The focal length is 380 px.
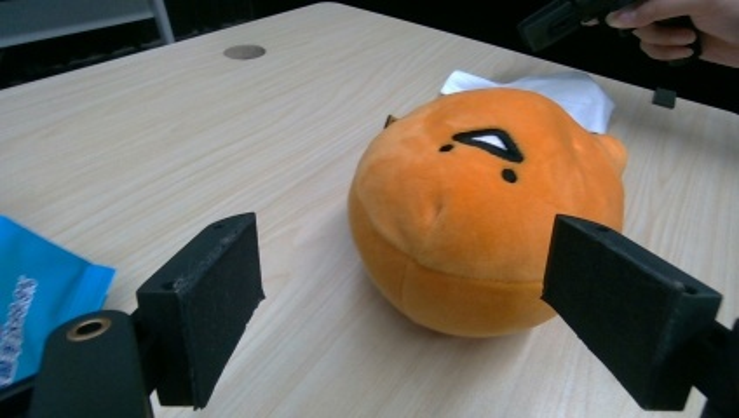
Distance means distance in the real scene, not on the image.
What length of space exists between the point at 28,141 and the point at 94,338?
34.2 cm

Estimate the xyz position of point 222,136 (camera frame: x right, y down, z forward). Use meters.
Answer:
(-0.123, -0.061, 0.318)

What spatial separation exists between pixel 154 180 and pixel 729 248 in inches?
15.91

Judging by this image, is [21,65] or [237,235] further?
[21,65]

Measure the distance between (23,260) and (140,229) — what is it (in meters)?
0.086

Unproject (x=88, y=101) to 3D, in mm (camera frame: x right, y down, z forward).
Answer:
(-262, -100, 350)

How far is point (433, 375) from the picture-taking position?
17.9 centimetres

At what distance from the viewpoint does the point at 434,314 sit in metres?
0.156

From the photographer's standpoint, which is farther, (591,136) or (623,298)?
(591,136)

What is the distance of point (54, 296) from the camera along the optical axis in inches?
6.23

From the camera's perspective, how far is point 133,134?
1.029ft

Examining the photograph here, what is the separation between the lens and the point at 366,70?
0.433m

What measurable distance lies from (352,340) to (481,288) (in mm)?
80

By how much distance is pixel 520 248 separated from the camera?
13.5 cm

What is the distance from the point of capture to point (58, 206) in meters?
0.248

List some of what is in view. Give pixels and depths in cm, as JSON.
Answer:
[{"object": "toy", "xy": [488, 216], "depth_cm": 13.4}]

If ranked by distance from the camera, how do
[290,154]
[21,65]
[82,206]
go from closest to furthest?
[82,206], [290,154], [21,65]

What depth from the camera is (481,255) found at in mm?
135
